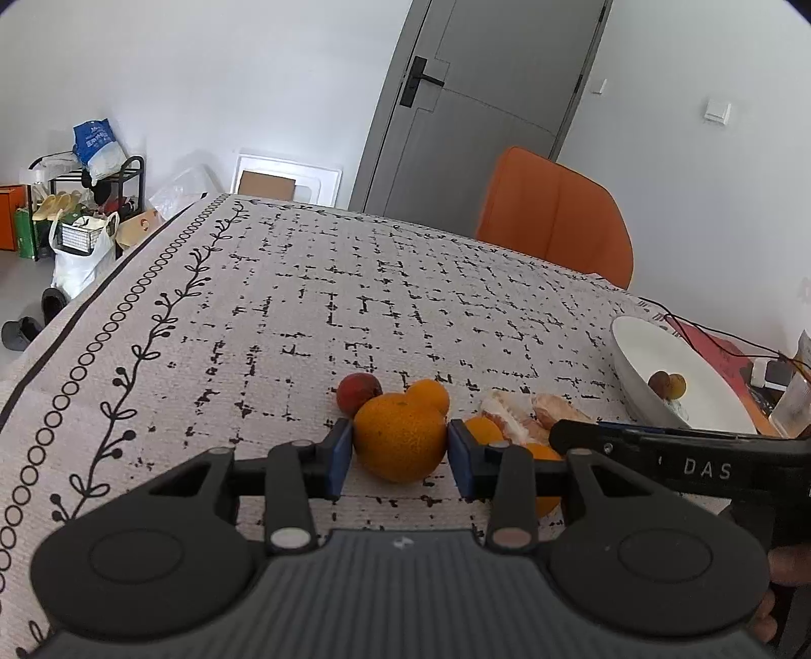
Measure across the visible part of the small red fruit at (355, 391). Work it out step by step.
Real span ≈ 2.3 cm
Edge pixels: (338, 406), (374, 376)
Apparent span = √((374 - 338)² + (406 - 376)²) = 47 px
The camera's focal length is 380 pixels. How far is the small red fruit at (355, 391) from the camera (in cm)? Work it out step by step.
Depth = focal length × real span / apparent span = 380 × 2.3 / 47 = 18.6 cm
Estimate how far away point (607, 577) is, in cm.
4.5
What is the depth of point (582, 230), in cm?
81.6
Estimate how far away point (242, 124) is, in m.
1.302
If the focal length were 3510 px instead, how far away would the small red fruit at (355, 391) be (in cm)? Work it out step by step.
Depth = focal length × real span / apparent span = 3510 × 2.3 / 47 = 171.8 cm
